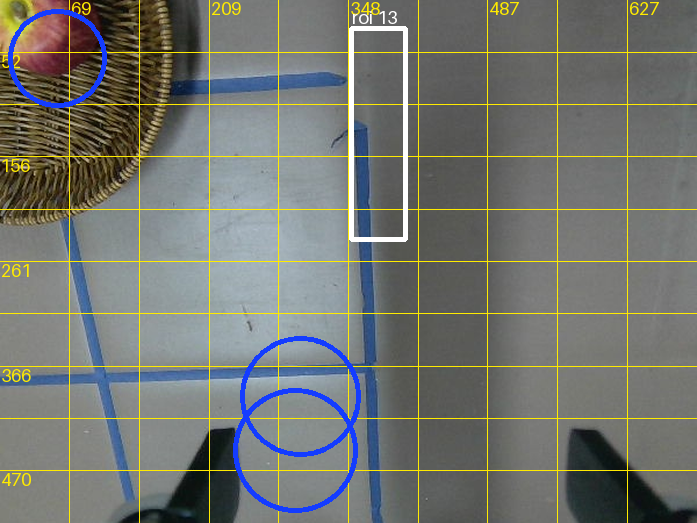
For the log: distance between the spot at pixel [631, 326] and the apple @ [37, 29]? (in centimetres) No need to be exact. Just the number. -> 48
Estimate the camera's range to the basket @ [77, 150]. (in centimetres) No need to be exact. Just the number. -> 41
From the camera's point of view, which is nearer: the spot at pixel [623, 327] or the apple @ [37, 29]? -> apple @ [37, 29]
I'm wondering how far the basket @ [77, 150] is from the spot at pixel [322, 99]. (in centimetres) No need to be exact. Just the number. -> 19
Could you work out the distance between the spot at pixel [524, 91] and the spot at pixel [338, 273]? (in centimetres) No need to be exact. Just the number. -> 20
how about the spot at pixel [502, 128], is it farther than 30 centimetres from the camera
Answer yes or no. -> yes
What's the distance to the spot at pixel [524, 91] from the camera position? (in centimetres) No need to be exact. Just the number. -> 39
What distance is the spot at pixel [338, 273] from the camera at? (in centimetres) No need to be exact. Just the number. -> 44
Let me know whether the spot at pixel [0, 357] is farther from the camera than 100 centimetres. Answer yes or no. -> no
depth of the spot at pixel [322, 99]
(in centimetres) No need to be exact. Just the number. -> 40
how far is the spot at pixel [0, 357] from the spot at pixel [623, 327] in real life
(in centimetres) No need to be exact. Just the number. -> 54
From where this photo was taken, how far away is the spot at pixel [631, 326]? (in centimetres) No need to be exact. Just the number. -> 45
